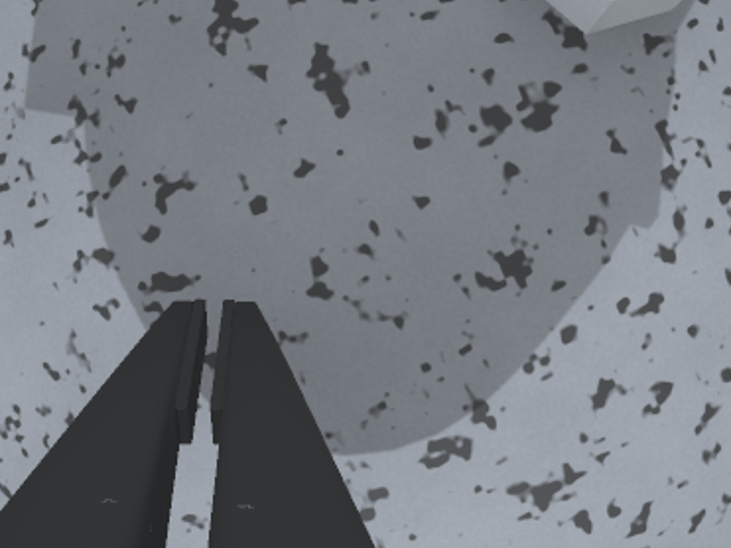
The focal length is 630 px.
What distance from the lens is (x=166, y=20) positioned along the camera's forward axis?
0.346 feet

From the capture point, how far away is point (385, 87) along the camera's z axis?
0.104 m

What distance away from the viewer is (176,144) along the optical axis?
10.7 cm

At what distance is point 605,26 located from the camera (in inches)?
3.88

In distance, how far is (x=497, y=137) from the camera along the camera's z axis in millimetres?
103

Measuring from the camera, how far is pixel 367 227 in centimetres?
10.5

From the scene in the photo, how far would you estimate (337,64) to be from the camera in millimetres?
104

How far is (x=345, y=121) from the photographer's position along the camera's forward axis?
0.104 metres

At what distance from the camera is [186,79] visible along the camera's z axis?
0.348 ft
